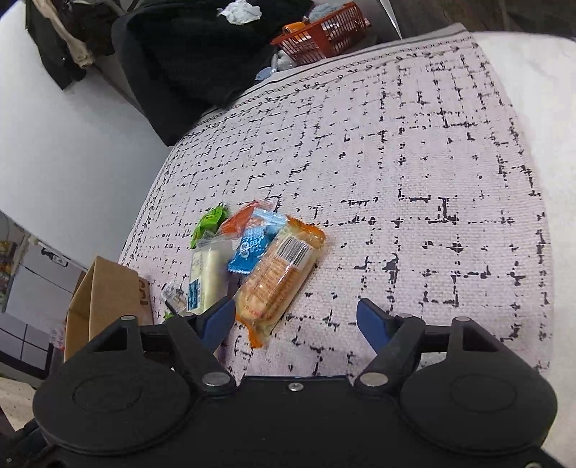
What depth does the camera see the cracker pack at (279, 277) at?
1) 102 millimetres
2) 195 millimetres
2)
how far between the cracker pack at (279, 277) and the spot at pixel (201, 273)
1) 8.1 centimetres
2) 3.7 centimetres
1)
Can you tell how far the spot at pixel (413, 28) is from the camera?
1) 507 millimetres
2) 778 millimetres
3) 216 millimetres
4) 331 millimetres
1)
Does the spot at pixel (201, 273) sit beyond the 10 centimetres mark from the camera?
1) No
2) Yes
2)
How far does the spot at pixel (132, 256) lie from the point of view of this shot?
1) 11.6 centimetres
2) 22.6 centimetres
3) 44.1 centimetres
3)
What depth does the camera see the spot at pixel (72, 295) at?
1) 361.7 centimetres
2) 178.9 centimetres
2)
